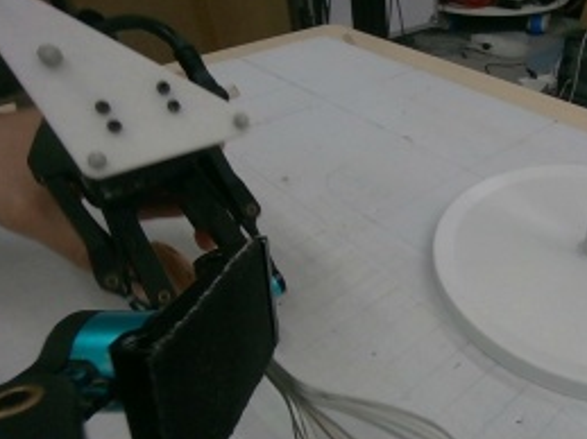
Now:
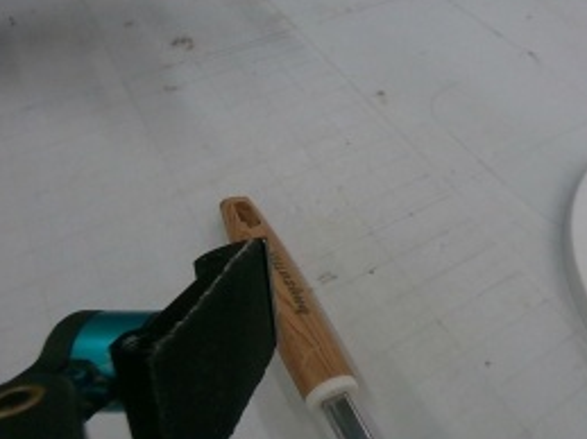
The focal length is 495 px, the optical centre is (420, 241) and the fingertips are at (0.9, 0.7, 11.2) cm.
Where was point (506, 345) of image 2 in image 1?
[388, 339]
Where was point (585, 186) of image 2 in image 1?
[445, 220]
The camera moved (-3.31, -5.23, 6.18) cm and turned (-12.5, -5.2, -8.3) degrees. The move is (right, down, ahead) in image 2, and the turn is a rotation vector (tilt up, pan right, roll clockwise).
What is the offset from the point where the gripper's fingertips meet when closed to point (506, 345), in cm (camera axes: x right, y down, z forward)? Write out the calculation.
Same point in image 1: (388, 339)
Lens distortion: small
With the camera's turn undone = (388, 339) rotated by (12.5, 5.2, 8.3) degrees = (427, 228)
Disparity in y = 228 - 345 = -117 px
Pixels from centre = 228 - 241 = -13 px
Depth = (focal length * move down - pixels from centre * move ahead) / disparity = (495 * (-5.23) - (-13) * 6.18) / (-117) = (-2588.85 - (-80.34)) / (-117) = -2508.51 / (-117) = 21.4 cm
Right of the camera = (x - centre x) * depth / focal length = (506 - 420) * 21.4 / 495 = 3.7 cm
Down from the camera = (y - centre y) * depth / focal length = (345 - 241) * 21.4 / 495 = 4.5 cm
From the fingertips = (right, down, depth) - fingertips = (3.7, 4.5, 21.4) - (0.9, 0.7, 11.2) = (2.8, 3.8, 10.2) cm
If I closed now, would that point be between the fingertips? no
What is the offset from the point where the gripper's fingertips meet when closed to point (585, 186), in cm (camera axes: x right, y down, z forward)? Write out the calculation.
Same point in image 1: (445, 220)
Lens distortion: small
With the camera's turn undone = (445, 220) rotated by (12.5, 5.2, 8.3) degrees = (503, 116)
Disparity in x = 503 - 585 = -82 px
Pixels from centre = 503 - 420 = 83 px
Depth = (focal length * move right - pixels from centre * move ahead) / disparity = (495 * (-3.31) - 83 * 6.18) / (-82) = (-1638.45 - 512.94) / (-82) = -2151.39 / (-82) = 26.2 cm
Right of the camera = (x - centre x) * depth / focal length = (585 - 420) * 26.2 / 495 = 8.7 cm
Down from the camera = (y - centre y) * depth / focal length = (186 - 241) * 26.2 / 495 = -2.9 cm
From the fingertips = (right, down, depth) - fingertips = (8.7, -2.9, 26.2) - (0.9, 0.7, 11.2) = (7.8, -3.6, 15.0) cm
If I closed now, would that point be between the fingertips? no
